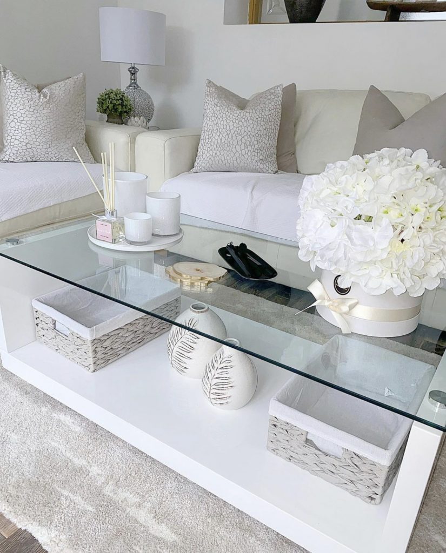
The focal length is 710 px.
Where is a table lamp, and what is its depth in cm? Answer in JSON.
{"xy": [133, 48], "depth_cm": 328.8}
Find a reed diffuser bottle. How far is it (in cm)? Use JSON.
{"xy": [111, 214], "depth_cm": 189.2}
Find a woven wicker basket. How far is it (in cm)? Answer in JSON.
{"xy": [103, 316], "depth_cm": 199.5}
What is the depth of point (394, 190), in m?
1.426
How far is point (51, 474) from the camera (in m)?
1.690
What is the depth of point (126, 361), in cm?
189.4
